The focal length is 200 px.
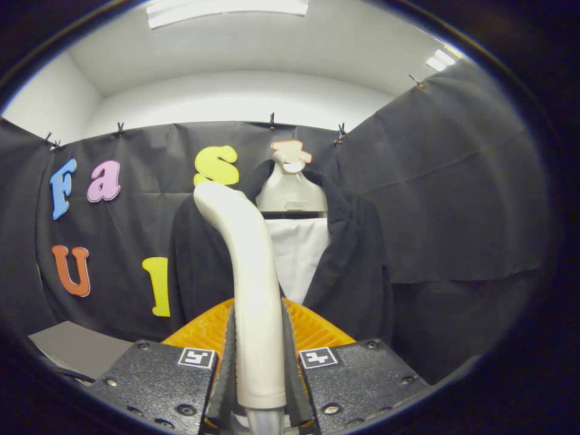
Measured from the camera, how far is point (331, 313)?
0.931ft

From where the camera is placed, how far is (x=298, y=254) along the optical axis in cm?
30.3

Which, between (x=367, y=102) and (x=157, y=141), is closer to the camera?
(x=157, y=141)

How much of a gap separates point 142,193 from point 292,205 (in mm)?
664

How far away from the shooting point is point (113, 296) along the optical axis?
0.498 meters

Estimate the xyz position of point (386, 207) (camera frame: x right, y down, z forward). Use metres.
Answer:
(0.357, -0.042, 0.648)

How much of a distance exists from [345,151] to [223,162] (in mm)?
592

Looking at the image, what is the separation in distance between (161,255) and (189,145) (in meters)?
0.547

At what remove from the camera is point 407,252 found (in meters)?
0.543

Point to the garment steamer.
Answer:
[248,272]

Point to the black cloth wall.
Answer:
(463,199)

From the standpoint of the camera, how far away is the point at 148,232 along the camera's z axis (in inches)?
23.89

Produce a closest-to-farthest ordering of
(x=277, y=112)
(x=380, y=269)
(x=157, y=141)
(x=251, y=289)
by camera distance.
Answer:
(x=251, y=289) < (x=380, y=269) < (x=157, y=141) < (x=277, y=112)

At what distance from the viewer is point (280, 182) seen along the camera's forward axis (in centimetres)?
34.6

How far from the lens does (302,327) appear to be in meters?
0.090

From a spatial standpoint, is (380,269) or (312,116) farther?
(312,116)

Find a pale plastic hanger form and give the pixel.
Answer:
(290, 190)

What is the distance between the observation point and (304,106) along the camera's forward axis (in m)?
0.975

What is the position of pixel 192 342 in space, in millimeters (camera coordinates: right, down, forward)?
(-43, 69, 64)

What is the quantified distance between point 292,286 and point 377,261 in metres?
0.172
